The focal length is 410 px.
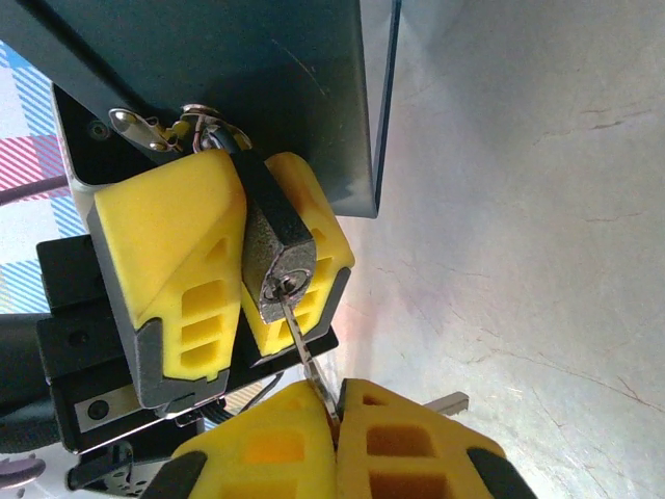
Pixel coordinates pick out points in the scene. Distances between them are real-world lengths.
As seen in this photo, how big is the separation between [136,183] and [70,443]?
0.304ft

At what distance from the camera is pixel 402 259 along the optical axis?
0.259 meters

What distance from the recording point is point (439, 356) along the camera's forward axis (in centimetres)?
23.4

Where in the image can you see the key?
(303, 340)

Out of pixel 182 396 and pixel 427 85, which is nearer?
pixel 182 396

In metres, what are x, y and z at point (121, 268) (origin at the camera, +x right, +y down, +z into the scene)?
(-0.040, 0.003, 0.079)

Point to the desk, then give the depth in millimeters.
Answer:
(520,208), 152 millimeters

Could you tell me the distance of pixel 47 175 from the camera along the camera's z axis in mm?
584

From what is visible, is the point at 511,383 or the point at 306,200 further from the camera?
the point at 511,383

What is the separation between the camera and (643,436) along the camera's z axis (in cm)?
11.9

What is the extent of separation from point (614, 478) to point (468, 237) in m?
0.102

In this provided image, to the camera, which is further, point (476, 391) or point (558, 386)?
point (476, 391)

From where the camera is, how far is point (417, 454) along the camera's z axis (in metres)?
0.071

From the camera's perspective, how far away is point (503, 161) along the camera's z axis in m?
0.157

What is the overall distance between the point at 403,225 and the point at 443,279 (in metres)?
0.048

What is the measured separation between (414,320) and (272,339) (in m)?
0.162

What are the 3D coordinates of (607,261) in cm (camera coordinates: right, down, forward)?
(8.4, 0.3, 12.1)

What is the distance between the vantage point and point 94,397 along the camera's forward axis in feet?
0.430

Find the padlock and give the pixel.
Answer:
(272, 244)

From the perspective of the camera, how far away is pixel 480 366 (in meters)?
0.194
